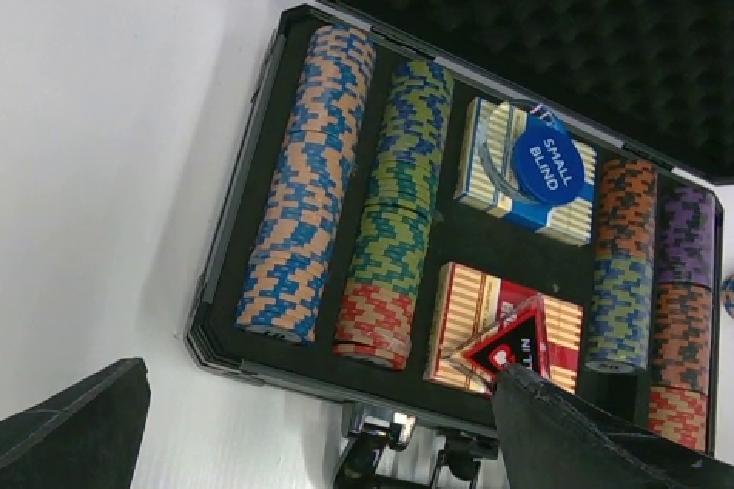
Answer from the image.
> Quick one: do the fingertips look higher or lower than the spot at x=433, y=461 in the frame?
higher
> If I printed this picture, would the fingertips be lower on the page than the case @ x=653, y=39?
yes
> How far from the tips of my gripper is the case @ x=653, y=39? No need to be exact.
approx 13 inches
